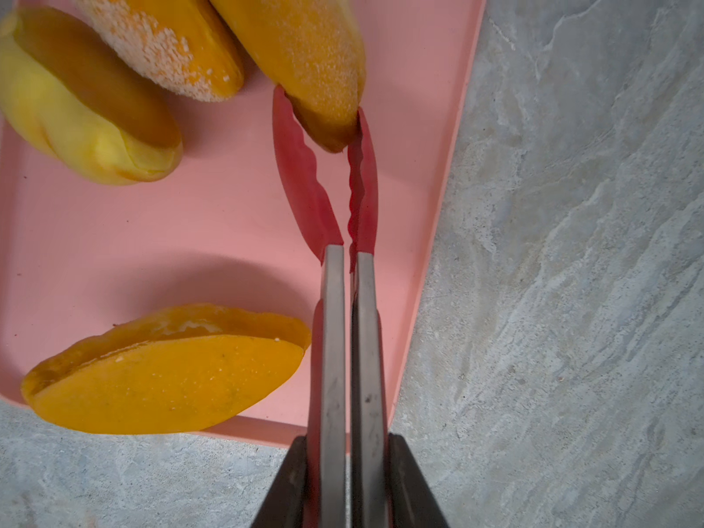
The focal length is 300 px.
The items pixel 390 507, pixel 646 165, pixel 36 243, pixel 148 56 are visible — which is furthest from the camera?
pixel 646 165

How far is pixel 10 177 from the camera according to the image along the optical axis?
181 millimetres

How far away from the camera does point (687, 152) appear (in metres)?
0.245

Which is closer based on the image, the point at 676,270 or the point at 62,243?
the point at 62,243

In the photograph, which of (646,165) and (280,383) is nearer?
(280,383)

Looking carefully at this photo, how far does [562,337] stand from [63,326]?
1.186 ft

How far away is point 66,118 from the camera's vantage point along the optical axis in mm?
133

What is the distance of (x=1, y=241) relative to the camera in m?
0.181

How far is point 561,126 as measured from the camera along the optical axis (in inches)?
9.11

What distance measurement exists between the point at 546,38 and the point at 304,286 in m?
0.242

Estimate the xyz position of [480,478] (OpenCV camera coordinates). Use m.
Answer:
(0.105, 0.163, 0.231)

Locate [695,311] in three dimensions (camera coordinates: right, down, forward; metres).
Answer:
(0.288, 0.037, 0.251)

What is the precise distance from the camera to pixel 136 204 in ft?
0.634

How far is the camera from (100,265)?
191mm

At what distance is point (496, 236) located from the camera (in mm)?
228

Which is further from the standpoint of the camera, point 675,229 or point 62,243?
point 675,229

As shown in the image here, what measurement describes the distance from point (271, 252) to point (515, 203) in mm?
184

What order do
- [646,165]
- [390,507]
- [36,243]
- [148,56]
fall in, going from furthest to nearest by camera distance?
[646,165] > [36,243] > [148,56] > [390,507]

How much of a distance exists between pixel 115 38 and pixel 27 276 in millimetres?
149

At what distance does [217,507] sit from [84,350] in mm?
148

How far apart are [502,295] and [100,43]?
281 mm

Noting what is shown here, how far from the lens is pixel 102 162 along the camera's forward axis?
14.3 centimetres

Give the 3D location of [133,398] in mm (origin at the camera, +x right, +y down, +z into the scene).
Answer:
(-112, 64, 146)
